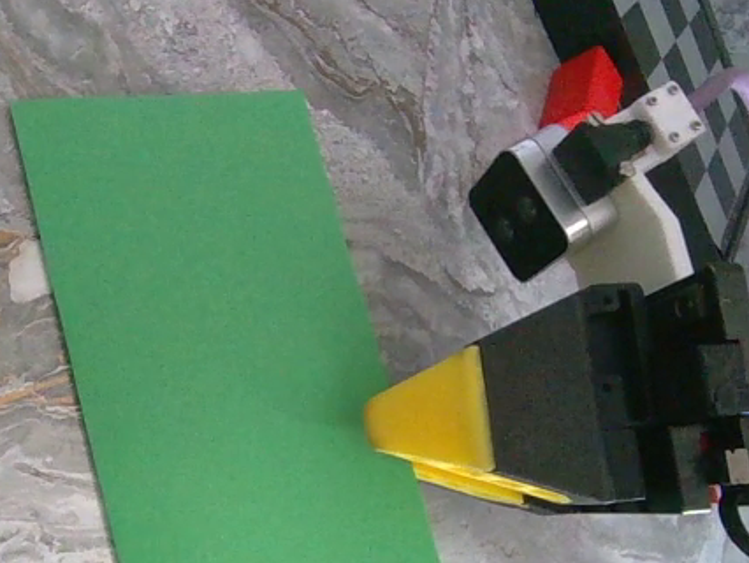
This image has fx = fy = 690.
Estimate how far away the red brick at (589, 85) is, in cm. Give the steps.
True size ≈ 4.9 cm
Endpoints: (545, 100), (622, 74)
Size in pixels = √((622 - 545)² + (100 - 74)²) = 81 px
Depth = focal length × true size / size in pixels = 690 × 4.9 / 81 = 41.7 cm
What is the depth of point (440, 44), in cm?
34.4
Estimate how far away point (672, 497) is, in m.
0.19
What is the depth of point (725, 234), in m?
0.46
